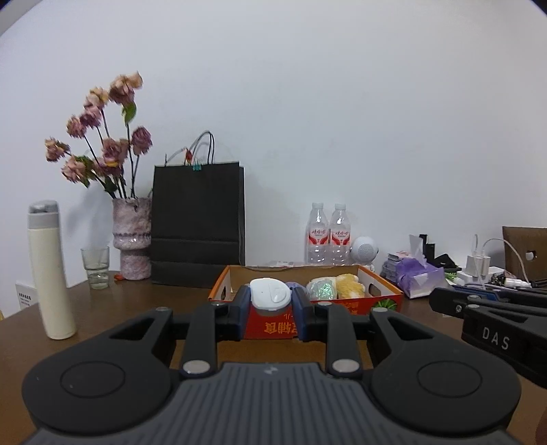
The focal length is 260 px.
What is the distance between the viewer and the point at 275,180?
0.743 metres

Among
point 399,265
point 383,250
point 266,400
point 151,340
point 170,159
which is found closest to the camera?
point 266,400

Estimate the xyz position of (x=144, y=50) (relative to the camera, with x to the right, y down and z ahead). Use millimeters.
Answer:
(-482, -676, 695)

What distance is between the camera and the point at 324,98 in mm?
714

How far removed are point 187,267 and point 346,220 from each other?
1.513ft

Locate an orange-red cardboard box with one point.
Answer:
[383, 294]

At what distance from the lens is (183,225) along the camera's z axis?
64.4 centimetres

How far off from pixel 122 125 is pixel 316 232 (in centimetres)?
74.1

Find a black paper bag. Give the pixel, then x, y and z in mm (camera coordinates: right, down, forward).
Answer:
[198,223], at (-189, -17, 642)

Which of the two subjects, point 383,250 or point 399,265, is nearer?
point 399,265

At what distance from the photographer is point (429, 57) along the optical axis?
68.4cm

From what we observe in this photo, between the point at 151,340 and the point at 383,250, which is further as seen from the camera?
the point at 383,250

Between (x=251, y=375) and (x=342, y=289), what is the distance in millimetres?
492

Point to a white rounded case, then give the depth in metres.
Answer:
[270,296], 0.144 metres

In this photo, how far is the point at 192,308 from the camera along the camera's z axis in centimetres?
50.8

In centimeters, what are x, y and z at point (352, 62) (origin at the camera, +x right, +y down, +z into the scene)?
(27.2, -56.4, 69.8)

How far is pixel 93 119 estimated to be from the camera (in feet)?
1.561

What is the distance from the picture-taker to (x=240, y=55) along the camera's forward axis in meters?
0.701

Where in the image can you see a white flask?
(50, 270)

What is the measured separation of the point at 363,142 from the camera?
72.7 centimetres

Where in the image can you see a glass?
[96, 267]

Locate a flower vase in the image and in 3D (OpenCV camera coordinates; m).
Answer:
[132,240], at (-0.393, 0.030, 0.640)

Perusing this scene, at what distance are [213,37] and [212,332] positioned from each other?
0.955m
